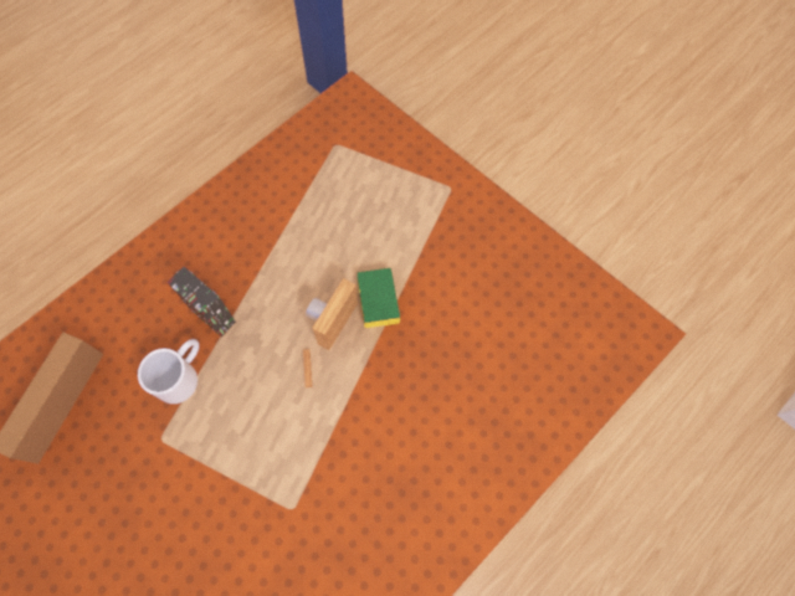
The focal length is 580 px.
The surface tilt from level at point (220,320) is 90°.
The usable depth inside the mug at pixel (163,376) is 7.4 cm.
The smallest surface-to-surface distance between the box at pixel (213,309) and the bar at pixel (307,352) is 14.3 cm.
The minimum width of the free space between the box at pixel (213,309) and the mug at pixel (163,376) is 3.6 cm.
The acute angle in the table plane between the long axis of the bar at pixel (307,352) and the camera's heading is 11°.
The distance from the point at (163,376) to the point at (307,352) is 27.0 cm.
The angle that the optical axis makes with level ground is 68°.
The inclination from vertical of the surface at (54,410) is 0°.
